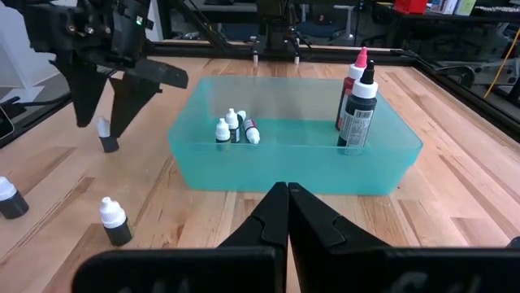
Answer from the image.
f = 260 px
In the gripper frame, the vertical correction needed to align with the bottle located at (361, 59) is 42mm up.
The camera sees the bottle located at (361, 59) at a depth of 346mm.
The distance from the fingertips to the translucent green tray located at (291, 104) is 314mm.
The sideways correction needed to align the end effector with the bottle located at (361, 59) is 119mm to the right.
